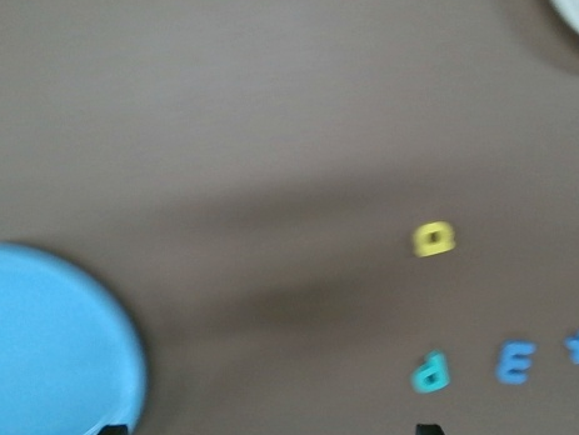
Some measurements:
Prompt: Which has the larger distance to the camera, pixel (9, 25) or pixel (543, 340)? Tell me briefly.
Response: Pixel (543, 340) is further.

